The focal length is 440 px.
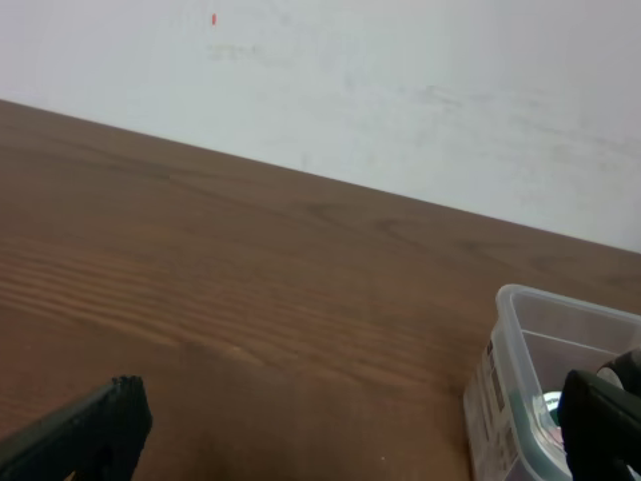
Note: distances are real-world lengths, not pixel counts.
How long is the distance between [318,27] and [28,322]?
1.395 ft

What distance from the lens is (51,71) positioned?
0.588 m

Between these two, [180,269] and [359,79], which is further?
[359,79]

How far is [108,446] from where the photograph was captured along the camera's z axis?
82 mm

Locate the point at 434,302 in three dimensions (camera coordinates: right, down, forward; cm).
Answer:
(11.4, 6.2, 42.5)

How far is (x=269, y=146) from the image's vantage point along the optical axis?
0.606m

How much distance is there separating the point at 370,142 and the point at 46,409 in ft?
1.508

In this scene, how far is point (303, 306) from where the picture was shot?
15.13 inches

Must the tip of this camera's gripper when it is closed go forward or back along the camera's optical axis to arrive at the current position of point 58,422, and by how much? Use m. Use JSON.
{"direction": "back", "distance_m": 0.024}

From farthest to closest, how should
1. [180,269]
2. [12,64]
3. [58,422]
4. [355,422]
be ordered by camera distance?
[12,64] > [180,269] > [355,422] > [58,422]

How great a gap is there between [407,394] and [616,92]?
465 mm

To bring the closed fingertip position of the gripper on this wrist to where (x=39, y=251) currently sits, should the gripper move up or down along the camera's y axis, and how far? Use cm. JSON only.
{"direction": "up", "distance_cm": 2.4}

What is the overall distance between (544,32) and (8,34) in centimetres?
66.3

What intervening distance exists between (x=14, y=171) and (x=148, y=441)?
0.364 metres

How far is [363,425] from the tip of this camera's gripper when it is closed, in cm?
22.1

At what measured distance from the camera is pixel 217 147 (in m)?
0.617

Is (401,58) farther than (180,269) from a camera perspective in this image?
Yes

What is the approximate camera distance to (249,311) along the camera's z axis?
36.5cm

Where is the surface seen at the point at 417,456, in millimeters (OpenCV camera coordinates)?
(64, 142, 281)

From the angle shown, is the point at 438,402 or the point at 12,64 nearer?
the point at 438,402

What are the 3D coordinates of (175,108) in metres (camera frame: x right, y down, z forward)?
(-0.194, -0.177, 0.594)

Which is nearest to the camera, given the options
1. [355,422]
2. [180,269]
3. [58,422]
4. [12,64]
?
[58,422]

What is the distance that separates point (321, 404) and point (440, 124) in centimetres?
40.3

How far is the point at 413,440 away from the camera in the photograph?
0.291 metres

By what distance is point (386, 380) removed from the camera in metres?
0.331

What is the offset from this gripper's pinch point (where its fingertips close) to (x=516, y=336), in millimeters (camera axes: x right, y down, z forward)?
(109, 21, 149)

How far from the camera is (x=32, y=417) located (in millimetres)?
258
